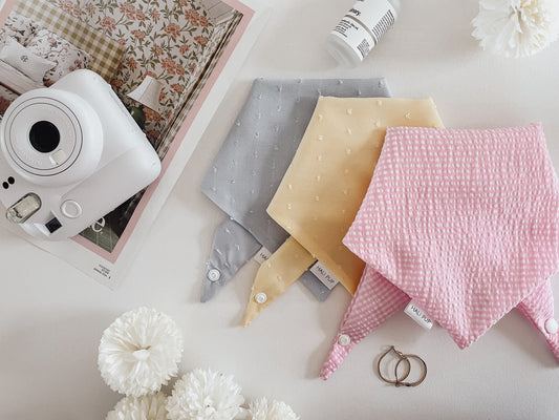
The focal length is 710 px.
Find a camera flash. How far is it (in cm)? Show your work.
Location: (23, 208)
Edge pixels: (8, 219), (38, 197)
Span in pixels = sqrt((38 - 8)**2 + (219 - 197)**2) = 37 px
True span ~ 2.7 cm
Depth = focal length * true span / span in pixels = 710 * 2.7 / 37 = 51.8 cm
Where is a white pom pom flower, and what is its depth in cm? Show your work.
Location: (140, 352)
Edge pixels: (112, 389), (166, 315)
Span in pixels = sqrt((166 - 112)**2 + (389 - 315)**2) = 92 px
True span ~ 6.5 cm
Depth = focal length * true span / span in pixels = 710 * 6.5 / 92 = 50.2 cm
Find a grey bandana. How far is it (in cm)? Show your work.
Location: (264, 169)
Edge pixels: (206, 299), (304, 81)
Span in pixels = sqrt((304 - 206)**2 + (299 - 81)**2) = 239 px
True span ~ 18.3 cm
Depth = focal length * true span / span in pixels = 710 * 18.3 / 239 = 54.4 cm
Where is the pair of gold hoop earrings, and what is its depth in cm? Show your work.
Location: (407, 371)
Edge pixels: (378, 361), (426, 375)
Span in pixels = sqrt((426 - 378)**2 + (375 - 361)**2) = 50 px
True span ~ 3.9 cm
Depth = focal length * true span / span in pixels = 710 * 3.9 / 50 = 55.4 cm
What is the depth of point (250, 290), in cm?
55.1
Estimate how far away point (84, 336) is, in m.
0.556
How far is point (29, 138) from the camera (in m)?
0.506
